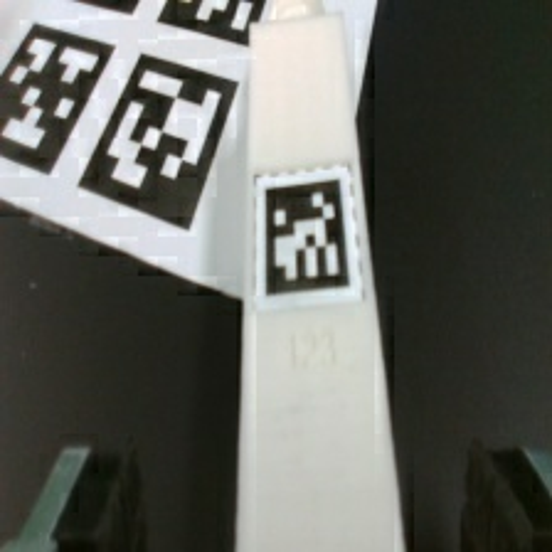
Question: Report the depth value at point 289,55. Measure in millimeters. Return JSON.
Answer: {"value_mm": 121}

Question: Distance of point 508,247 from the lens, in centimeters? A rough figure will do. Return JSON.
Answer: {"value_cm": 13}

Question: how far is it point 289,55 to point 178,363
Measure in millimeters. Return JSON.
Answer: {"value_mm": 64}

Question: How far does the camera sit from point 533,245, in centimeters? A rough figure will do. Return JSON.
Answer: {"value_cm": 13}

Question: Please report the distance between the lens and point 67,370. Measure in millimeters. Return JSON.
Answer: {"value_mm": 123}

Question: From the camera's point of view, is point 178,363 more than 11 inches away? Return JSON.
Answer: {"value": false}

